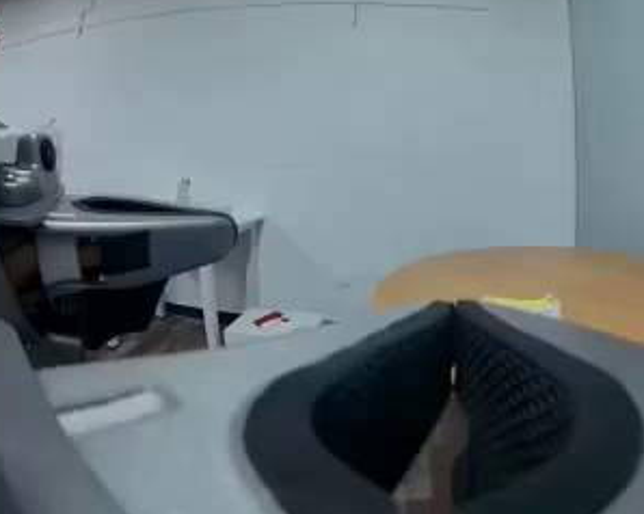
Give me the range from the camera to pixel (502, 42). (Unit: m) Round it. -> 1.57
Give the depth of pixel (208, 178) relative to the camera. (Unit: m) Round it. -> 2.36
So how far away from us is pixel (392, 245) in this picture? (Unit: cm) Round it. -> 212
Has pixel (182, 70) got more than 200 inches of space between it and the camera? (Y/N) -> N
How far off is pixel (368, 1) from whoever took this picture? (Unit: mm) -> 1765
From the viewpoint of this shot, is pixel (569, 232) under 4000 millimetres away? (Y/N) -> Y
